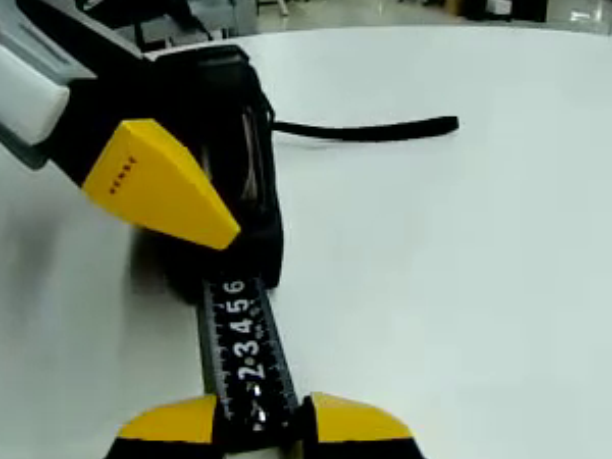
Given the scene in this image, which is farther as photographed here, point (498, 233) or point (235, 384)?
point (498, 233)

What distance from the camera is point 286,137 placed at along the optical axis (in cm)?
27.9

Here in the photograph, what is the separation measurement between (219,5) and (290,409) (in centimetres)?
106.0

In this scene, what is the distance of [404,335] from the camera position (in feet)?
0.510

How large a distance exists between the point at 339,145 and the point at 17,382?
0.728ft

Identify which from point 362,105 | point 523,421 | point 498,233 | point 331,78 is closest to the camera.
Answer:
point 523,421

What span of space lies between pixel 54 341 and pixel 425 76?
0.361 metres

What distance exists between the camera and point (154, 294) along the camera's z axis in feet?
0.566

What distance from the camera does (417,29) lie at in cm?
52.3

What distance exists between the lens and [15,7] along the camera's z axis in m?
0.116

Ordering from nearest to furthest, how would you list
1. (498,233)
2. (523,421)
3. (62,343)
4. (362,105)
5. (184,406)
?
(184,406) → (523,421) → (62,343) → (498,233) → (362,105)

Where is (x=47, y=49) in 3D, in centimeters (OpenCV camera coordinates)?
(-8.5, -5.9, 11.5)

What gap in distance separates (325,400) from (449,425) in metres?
0.051

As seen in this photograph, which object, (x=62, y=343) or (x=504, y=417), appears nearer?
(x=504, y=417)

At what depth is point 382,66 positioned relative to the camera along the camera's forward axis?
39.6cm

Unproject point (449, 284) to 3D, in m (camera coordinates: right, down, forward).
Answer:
(0.061, 0.024, 0.175)

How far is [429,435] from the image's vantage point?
0.123 metres

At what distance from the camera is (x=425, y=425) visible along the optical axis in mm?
126

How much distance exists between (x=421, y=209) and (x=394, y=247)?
35 millimetres

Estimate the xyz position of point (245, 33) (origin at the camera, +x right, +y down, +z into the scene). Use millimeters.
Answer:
(-135, -452, 918)

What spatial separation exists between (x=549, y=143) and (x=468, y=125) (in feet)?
0.209

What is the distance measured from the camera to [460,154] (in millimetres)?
260

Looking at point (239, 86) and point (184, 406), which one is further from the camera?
point (239, 86)
